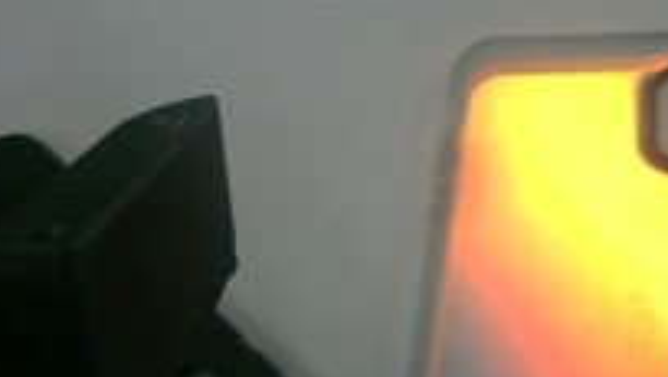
Answer this for the image: the surface at column 234, row 122 closer to the camera than the surface at column 168, row 162? True or false?
Answer:
false
I need to know: is the surface at column 417, row 221 over 80 mm from the camera? True or false?
Answer:
true
how far away is the surface at column 306, row 126 from the camera in this shot
Tell me briefly.
Answer:
I'd say 213 mm.
How far is the surface at column 21, row 198 from me, looking through this camera? Tell me briefly.
Answer:
I'd estimate 221 mm.
how far away is the surface at column 24, row 168 from the surface at column 417, row 221
Tell me briefly.
Answer:
About 119 mm apart.
